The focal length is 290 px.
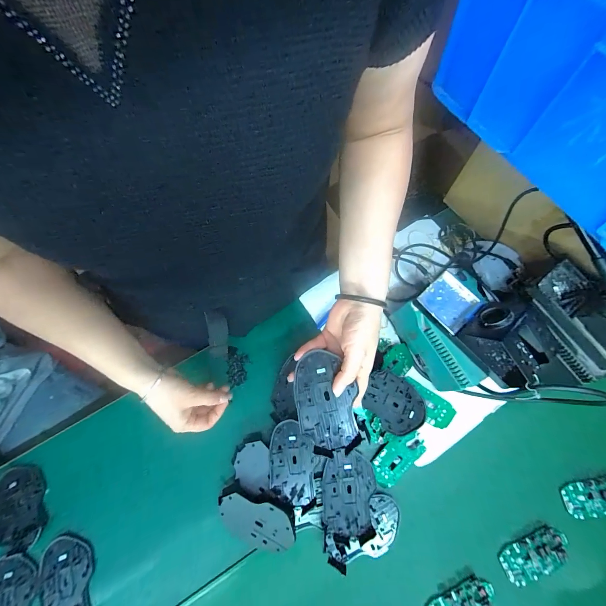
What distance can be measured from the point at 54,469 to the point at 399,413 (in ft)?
1.765

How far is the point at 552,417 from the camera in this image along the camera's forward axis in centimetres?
50.8

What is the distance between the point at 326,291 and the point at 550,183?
1.082ft

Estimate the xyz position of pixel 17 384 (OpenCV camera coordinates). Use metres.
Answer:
(-0.614, 0.176, 0.614)

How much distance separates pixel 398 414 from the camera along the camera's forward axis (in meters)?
0.419

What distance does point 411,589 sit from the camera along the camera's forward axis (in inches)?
15.48

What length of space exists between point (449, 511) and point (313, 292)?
408 millimetres

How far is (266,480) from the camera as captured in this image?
415mm

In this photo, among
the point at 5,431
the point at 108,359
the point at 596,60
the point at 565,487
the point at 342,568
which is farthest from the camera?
the point at 5,431

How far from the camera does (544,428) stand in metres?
0.498

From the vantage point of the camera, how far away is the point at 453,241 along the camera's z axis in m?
0.543

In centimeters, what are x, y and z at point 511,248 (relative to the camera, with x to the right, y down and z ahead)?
(37.4, -9.8, 51.1)

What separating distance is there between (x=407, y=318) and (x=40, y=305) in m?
0.469

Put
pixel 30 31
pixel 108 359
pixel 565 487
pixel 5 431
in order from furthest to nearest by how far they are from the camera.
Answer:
pixel 5 431, pixel 565 487, pixel 108 359, pixel 30 31

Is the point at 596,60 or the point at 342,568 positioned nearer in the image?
the point at 596,60

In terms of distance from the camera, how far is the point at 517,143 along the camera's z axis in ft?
1.086

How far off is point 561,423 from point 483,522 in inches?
9.15

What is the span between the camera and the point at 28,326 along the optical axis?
1.030 ft

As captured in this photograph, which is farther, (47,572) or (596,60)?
(47,572)

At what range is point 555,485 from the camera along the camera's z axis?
442 millimetres

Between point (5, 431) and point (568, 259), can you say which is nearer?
point (568, 259)

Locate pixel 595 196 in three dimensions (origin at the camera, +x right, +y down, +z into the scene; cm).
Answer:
(29.8, -10.8, 29.1)

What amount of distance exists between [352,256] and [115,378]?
0.329m
